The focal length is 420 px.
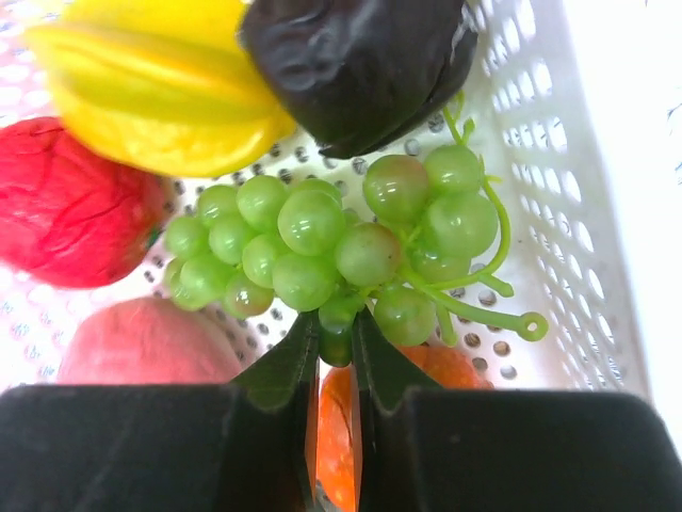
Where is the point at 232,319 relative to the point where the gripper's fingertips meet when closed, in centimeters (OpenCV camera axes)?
(-5.3, 1.0, 6.0)

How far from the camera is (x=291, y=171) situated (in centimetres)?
17.2

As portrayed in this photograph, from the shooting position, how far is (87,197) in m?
0.149

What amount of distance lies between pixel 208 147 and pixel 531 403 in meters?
0.127

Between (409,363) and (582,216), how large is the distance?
0.049 meters

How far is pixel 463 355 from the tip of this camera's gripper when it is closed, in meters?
0.056

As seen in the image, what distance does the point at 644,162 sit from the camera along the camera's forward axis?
6.8 centimetres

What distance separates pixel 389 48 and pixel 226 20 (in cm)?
5.5

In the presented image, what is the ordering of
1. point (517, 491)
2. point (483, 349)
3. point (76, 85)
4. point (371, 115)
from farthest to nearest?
point (483, 349) > point (76, 85) > point (371, 115) > point (517, 491)

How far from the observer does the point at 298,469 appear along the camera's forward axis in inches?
2.88

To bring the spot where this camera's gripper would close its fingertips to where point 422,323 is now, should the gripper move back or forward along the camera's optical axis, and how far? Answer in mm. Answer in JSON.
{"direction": "back", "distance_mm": 22}

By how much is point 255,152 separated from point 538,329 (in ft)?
0.395

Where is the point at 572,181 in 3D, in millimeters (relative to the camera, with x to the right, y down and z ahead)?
(49, -17, 88)

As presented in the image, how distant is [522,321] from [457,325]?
2.8 cm

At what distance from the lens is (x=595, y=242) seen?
88 mm

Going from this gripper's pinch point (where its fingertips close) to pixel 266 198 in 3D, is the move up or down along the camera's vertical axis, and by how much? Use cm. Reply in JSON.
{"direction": "up", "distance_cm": 3.8}

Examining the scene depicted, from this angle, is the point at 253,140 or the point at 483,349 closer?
the point at 253,140

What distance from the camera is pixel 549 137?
3.63 inches

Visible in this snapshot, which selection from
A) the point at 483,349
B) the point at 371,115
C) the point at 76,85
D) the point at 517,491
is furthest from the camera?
the point at 483,349

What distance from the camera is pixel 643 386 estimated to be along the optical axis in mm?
88

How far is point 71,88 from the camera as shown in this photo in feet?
0.432

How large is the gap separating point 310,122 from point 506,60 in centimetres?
5.1

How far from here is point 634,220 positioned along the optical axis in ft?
0.238

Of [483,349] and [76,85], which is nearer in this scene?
[76,85]

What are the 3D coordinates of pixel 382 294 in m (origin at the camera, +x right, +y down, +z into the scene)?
(0.013, 0.011, 0.130)

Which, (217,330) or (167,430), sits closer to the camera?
(167,430)

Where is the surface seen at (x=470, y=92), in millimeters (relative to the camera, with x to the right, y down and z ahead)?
(44, -57, 141)
